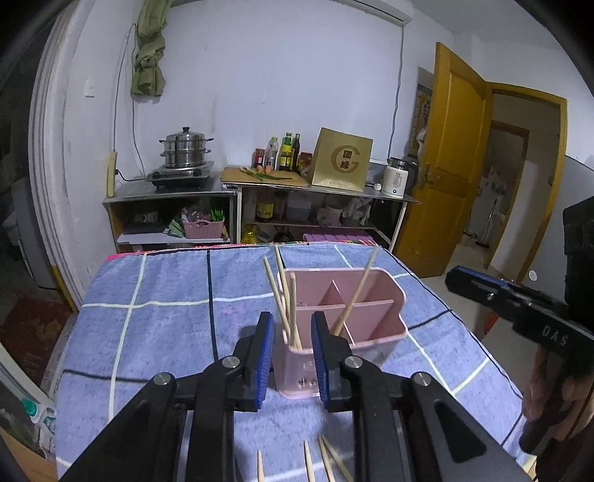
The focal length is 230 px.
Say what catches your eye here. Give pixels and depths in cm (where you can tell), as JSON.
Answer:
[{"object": "table", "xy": [156, 304], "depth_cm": 35.1}, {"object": "steamer pot", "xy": [185, 152], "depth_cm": 99.5}, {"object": "kettle", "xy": [396, 180], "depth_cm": 119.6}, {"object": "gold box", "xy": [342, 159], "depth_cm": 107.8}, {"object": "yellow door", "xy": [449, 156], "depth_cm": 124.4}, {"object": "pink utensil holder", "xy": [375, 297]}]

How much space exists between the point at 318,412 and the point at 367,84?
182.3 centimetres

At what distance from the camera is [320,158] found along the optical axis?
1.079 metres

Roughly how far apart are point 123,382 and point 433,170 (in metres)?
1.782

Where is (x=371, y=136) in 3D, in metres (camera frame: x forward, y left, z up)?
(1.455, -0.568, 0.913)

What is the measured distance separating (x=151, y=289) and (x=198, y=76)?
141.2cm

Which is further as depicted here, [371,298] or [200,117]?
[200,117]

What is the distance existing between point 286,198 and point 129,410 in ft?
4.922

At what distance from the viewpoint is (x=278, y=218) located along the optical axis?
1524 mm

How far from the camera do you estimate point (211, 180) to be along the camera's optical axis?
1120 mm

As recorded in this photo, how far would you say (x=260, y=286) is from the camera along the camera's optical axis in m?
0.444

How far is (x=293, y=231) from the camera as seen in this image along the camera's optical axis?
1.627 metres

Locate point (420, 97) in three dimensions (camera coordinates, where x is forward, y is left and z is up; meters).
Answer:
(1.293, -1.020, 1.323)

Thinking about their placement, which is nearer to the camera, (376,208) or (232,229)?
(232,229)

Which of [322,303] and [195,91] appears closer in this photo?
[322,303]

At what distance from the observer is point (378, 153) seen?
5.034 feet

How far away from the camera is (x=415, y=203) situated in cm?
137.4

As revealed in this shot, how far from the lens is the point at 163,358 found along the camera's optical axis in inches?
10.56
